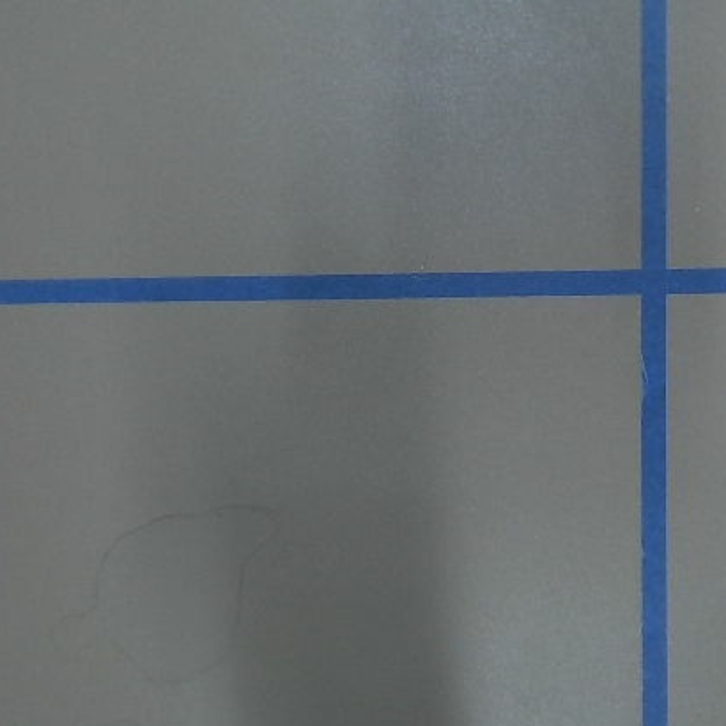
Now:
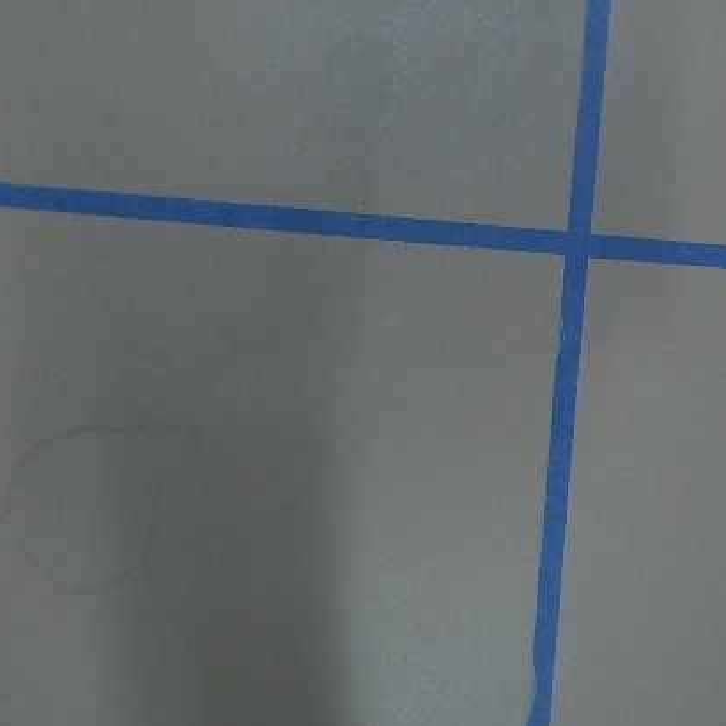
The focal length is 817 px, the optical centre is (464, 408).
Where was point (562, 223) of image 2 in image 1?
[635, 262]
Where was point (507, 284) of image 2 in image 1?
[581, 331]
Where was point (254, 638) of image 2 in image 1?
[349, 720]
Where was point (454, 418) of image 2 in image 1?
[537, 477]
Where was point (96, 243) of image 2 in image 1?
[162, 329]
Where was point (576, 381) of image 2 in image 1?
[664, 427]
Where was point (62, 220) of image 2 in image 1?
[128, 309]
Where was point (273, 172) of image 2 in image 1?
[331, 240]
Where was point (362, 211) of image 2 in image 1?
[424, 270]
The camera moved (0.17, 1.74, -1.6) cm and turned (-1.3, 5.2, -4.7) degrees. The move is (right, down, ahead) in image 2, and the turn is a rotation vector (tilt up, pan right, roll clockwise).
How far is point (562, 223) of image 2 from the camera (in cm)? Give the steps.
Match in image 1: (635, 262)
Lens distortion: small
With the camera's turn undone = (635, 262) rotated by (1.3, -5.2, 4.7) degrees = (571, 257)
Parallax in y = 257 - 223 = 34 px
Pixels from centre = 257 - 408 = -151 px
Depth = (focal length * move down - pixels from centre * move ahead) / parallax = (817 * 1.74 - (-151) * (-1.6)) / 34 = (1421.58 - 241.6) / 34 = 1179.98 / 34 = 34.7 cm
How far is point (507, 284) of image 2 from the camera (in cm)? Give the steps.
Match in image 1: (581, 331)
Lens distortion: small
With the camera's turn undone = (581, 331) rotated by (1.3, -5.2, 4.7) degrees = (513, 320)
Parallax in y = 320 - 284 = 36 px
Pixels from centre = 320 - 408 = -88 px
Depth = (focal length * move down - pixels from centre * move ahead) / parallax = (817 * 1.74 - (-88) * (-1.6)) / 36 = (1421.58 - 140.8) / 36 = 1280.78 / 36 = 35.6 cm
